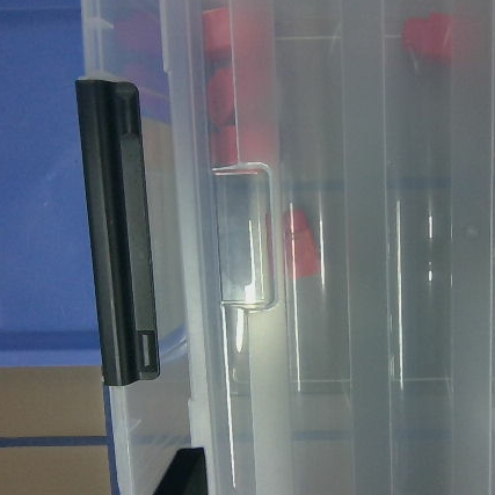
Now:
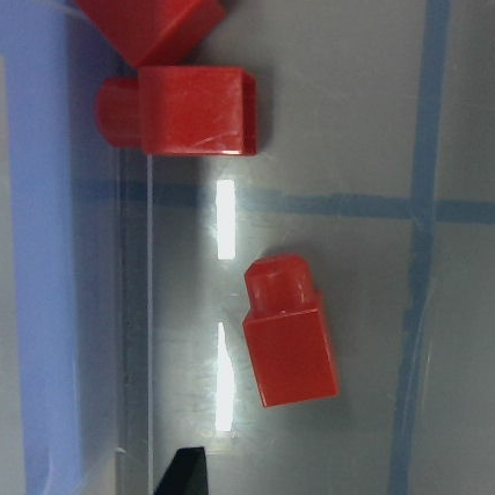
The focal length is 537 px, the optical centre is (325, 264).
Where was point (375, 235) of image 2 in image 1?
[336, 197]
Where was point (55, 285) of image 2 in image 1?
[189, 226]
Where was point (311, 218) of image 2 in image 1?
[303, 191]
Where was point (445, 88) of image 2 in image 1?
[362, 122]
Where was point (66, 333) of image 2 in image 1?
[193, 250]
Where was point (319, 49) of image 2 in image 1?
[300, 110]
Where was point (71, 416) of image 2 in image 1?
[196, 293]
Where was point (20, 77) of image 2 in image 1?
[178, 135]
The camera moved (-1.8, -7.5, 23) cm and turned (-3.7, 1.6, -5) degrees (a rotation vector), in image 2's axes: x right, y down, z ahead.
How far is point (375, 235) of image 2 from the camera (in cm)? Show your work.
In image 1: (336, 197)
Lens distortion: small
Corrected for the turn = (336, 197) rotated by (3.7, -1.6, 5) degrees = (328, 162)
Disparity in y = 162 - 235 = -73 px
Pixels from centre = 162 - 264 = -102 px
Depth = (focal length * move down - pixels from centre * move ahead) / disparity = (537 * (-7.5) - (-102) * 23) / (-73) = (-4027.5 - (-2346)) / (-73) = -1681.5 / (-73) = 23.0 cm
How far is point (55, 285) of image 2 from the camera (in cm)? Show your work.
In image 1: (189, 226)
Lens distortion: small
Corrected for the turn = (189, 226) rotated by (3.7, -1.6, 5) degrees = (177, 178)
Disparity in x = 177 - 55 = 122 px
Pixels from centre = 177 - 325 = -148 px
Depth = (focal length * move right - pixels from centre * move ahead) / disparity = (537 * (-1.8) - (-148) * 23) / 122 = (-966.6 - (-3404)) / 122 = 2437.4 / 122 = 20.0 cm
